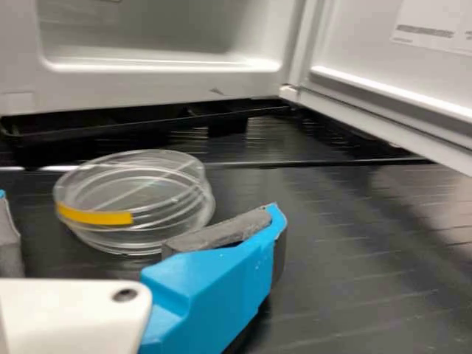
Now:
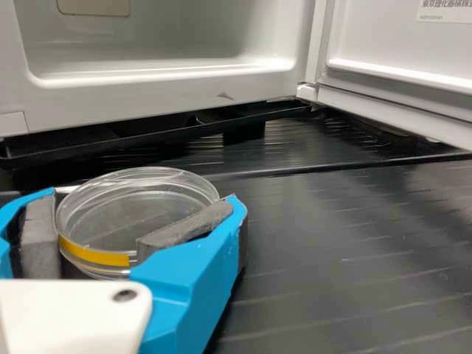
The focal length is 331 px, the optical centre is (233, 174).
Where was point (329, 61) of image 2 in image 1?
[312, 68]
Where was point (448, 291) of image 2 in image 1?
[397, 268]
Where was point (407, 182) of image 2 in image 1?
[371, 180]
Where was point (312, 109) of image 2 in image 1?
[291, 109]
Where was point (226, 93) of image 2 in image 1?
[218, 88]
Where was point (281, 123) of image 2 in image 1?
[261, 120]
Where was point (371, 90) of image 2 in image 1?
[346, 97]
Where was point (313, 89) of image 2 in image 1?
[295, 91]
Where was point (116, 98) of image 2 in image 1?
[119, 86]
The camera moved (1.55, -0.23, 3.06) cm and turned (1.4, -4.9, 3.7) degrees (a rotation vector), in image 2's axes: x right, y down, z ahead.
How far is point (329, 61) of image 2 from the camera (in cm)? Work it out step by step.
In image 1: (312, 68)
Lens distortion: small
Without the rotation = (312, 68) rotated by (-1.4, 4.9, -3.7) degrees = (335, 69)
Disparity in y = 69 - 61 = 8 px, too small to triangulate
Depth ≈ 34.7 cm
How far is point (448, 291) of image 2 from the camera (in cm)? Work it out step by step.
In image 1: (397, 268)
Lens distortion: small
Without the rotation = (397, 268) rotated by (-1.4, 4.9, -3.7) degrees = (442, 269)
Disparity in y = 269 - 291 = -22 px
Pixels from centre = 269 - 174 = 95 px
Depth = (focal length × move down - pixels from centre × move ahead) / disparity = (331 × (-0.23) - 95 × 3.06) / (-22) = (-76.13 - 290.7) / (-22) = -366.83 / (-22) = 16.7 cm
